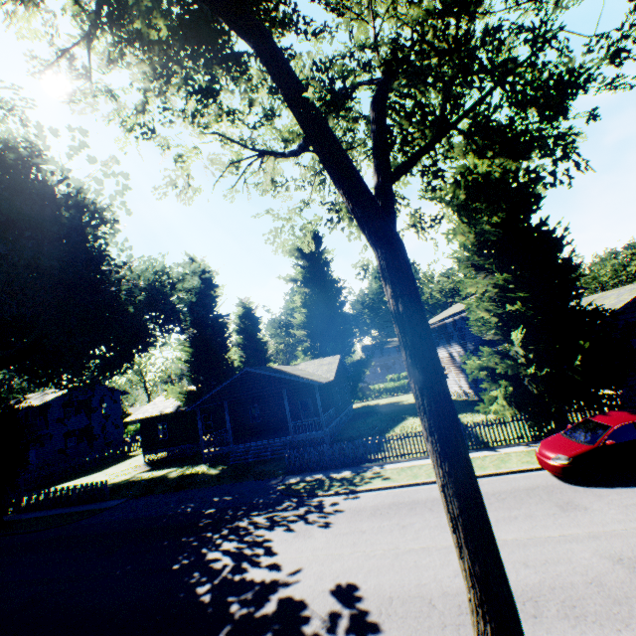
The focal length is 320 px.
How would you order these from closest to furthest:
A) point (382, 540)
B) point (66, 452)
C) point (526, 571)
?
point (526, 571) < point (382, 540) < point (66, 452)

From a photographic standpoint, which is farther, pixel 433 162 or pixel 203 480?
pixel 203 480

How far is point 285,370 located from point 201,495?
12415mm

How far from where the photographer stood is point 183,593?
862 cm

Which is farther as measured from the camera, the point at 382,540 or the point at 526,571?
the point at 382,540

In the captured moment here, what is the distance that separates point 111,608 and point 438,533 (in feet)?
30.2

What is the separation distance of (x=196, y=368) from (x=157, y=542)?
22717 mm

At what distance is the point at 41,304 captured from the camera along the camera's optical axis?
2589 centimetres

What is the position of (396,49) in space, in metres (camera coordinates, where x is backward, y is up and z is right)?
(-7.18, 6.07, 1.76)

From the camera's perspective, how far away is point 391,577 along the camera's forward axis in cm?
759

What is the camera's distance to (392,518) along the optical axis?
10453 millimetres

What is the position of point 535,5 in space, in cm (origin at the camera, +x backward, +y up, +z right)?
(-497, 488, 339)

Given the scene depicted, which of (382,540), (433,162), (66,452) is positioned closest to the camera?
(433,162)

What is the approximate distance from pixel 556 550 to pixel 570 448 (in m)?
4.46

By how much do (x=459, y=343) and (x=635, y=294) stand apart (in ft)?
46.1

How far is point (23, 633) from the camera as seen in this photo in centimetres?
832

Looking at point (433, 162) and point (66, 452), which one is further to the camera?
point (66, 452)

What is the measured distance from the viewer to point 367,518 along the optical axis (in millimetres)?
10805

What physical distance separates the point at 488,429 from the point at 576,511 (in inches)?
273

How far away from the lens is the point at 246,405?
29.9 m

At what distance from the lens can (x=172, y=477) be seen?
22.9 metres

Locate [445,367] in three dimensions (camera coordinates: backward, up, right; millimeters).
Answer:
(-34188, -5288, 13728)

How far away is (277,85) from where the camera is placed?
4.45 meters
